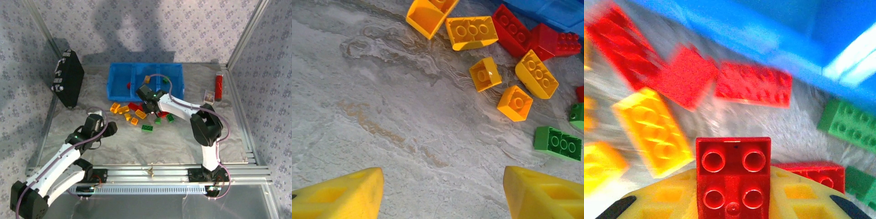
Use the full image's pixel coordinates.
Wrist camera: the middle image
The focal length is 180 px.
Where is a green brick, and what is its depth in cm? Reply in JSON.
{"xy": [558, 143], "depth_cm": 22.9}
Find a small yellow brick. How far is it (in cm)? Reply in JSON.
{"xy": [485, 74], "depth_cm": 20.4}
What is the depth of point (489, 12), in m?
0.252
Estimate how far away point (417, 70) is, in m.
0.200
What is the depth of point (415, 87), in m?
0.195
